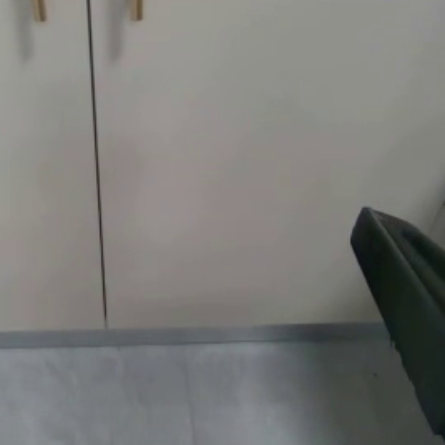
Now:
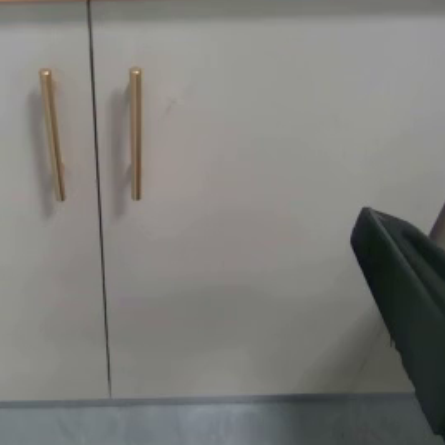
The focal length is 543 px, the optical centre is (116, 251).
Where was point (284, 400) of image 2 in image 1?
[305, 338]
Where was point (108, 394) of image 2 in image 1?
[105, 325]
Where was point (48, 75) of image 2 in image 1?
out of view
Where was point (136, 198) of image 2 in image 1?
[137, 21]
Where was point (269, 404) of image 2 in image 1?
[288, 342]
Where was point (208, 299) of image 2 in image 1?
[223, 185]
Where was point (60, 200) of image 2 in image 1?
[40, 23]
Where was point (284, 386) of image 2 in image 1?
[309, 311]
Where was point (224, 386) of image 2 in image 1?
[240, 310]
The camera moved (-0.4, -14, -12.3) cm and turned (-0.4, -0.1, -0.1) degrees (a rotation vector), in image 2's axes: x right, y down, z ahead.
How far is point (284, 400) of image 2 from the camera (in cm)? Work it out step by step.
Match in image 1: (305, 338)
Lens distortion: small
Without the rotation = (305, 338) rotated by (0.4, 0.1, 0.1) degrees = (306, 334)
Shift in y = 334 - 400 = -66 px
Pixels from centre = 334 - 251 = 83 px
Depth = (focal length * move down - pixels from centre * move ahead) / shift = (543 * (-14) - 83 * (-12.3)) / (-66) = (-7602 - (-1020.9)) / (-66) = -6581.1 / (-66) = 99.7 cm
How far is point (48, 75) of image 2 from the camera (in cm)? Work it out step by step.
Match in image 1: out of view, so can't triangulate
Depth: about 47.2 cm
